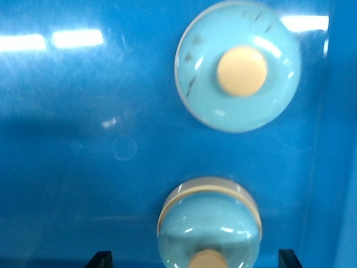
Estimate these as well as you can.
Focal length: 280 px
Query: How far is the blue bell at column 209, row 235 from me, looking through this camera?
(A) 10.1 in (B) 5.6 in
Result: (B)
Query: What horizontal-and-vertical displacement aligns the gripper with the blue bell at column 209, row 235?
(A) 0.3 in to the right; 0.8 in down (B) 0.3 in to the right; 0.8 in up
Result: (B)
